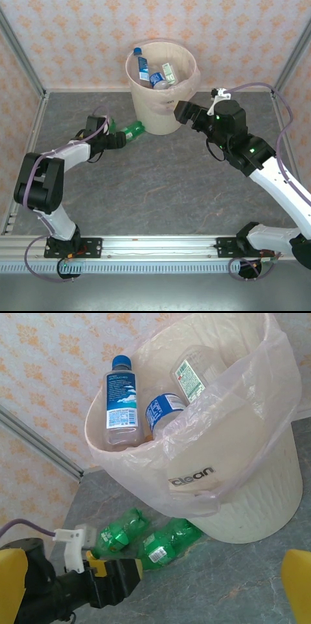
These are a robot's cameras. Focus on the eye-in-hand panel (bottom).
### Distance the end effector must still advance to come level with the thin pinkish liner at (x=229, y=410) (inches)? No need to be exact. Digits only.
5

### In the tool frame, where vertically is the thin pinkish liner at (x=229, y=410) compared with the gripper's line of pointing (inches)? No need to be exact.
up 1

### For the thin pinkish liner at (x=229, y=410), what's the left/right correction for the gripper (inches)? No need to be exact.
right 2

